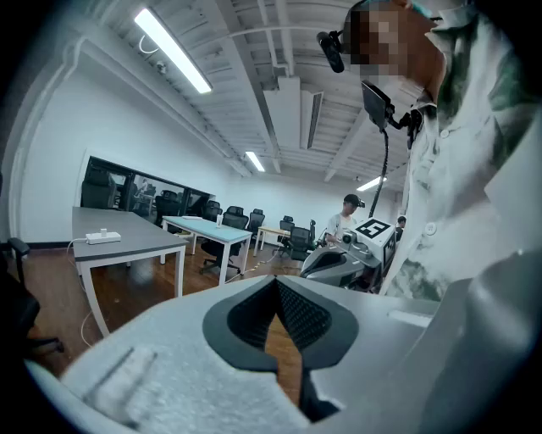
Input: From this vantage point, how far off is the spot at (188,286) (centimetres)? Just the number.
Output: 127.5
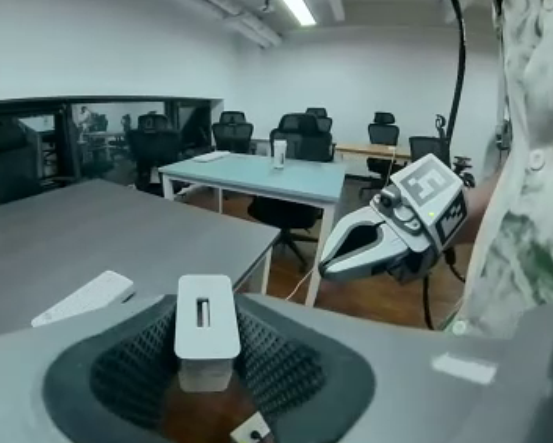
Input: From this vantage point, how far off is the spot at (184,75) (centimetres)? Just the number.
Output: 241.9
